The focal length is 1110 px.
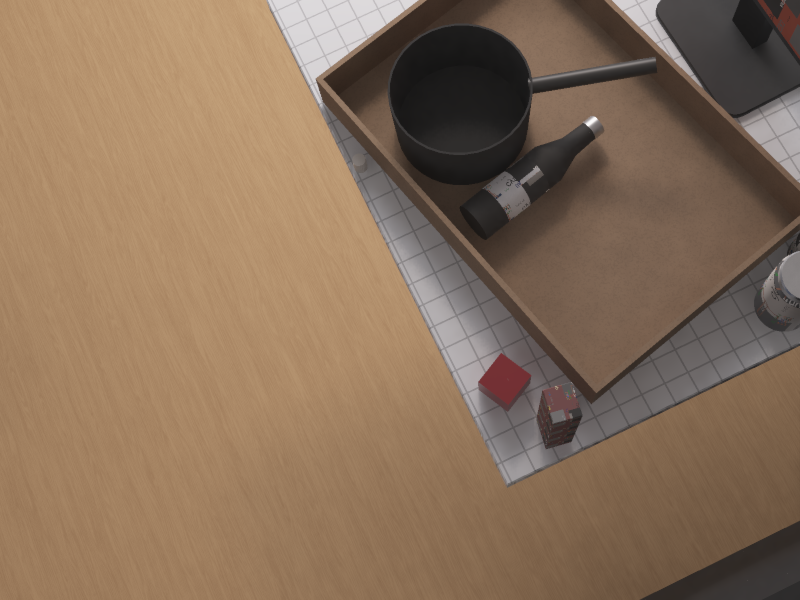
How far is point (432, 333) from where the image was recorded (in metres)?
1.559

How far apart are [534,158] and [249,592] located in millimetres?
1276

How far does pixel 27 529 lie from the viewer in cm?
246.1

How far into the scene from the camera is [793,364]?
7.975 ft

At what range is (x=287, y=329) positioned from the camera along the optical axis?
2.544 metres

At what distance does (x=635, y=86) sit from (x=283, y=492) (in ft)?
4.082

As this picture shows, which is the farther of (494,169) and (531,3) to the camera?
(531,3)

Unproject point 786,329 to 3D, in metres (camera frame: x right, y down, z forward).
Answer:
(0.522, 0.040, 1.502)

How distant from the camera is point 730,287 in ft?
5.043

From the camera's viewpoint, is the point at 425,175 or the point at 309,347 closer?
the point at 425,175

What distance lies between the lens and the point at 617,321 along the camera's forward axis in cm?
153.9

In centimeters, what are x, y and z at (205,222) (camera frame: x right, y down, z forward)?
(-46.1, -18.4, 263.5)

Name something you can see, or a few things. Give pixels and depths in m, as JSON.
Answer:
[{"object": "block", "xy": [504, 382], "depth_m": 1.479}, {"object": "pot", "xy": [474, 100], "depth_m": 1.646}]

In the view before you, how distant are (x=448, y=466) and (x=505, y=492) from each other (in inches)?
5.32

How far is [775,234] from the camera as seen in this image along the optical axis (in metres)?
1.556

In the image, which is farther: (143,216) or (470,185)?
(143,216)

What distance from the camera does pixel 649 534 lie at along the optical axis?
2353mm

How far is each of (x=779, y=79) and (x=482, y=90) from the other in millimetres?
430
